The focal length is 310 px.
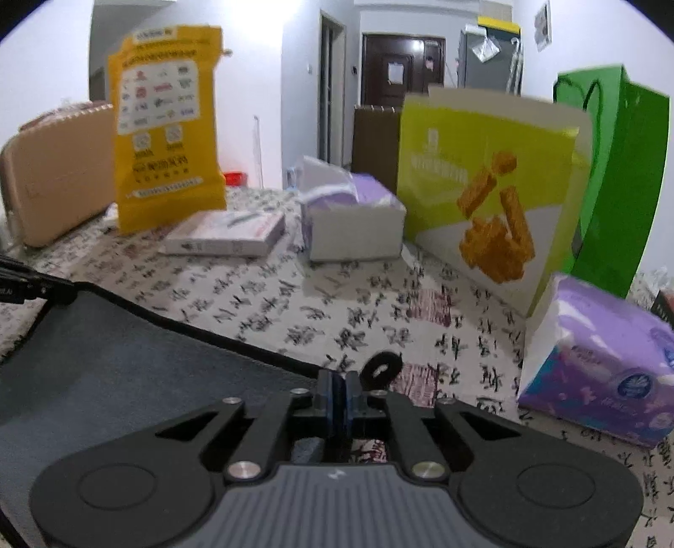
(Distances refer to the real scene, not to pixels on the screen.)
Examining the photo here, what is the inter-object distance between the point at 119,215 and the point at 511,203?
0.510m

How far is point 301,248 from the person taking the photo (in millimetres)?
353

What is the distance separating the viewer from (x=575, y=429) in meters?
0.153

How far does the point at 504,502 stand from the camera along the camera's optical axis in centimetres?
4.2

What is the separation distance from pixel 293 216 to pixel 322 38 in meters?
3.470

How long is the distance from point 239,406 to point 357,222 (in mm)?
252

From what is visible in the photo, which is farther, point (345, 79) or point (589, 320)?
point (345, 79)

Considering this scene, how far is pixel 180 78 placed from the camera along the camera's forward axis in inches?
11.56

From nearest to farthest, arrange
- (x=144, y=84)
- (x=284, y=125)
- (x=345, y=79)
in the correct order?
(x=144, y=84) → (x=284, y=125) → (x=345, y=79)

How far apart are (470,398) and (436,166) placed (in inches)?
9.03

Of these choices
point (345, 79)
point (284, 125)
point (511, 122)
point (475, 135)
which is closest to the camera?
point (511, 122)

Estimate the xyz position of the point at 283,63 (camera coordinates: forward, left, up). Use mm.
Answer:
(2067, 469, 2048)

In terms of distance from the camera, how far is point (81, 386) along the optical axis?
0.541 feet

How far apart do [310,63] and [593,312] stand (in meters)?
3.386

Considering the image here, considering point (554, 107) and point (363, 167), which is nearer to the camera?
point (554, 107)

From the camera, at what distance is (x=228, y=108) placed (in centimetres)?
235.9

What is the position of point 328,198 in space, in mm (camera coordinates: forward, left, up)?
(295, 10, 103)

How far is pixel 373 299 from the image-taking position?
274mm

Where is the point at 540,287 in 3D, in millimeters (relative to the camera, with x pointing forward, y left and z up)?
(234, -177, 15)

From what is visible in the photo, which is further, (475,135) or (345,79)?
(345,79)

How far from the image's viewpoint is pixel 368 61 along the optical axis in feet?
11.437

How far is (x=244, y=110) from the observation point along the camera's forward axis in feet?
7.707

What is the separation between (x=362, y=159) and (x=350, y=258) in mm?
815
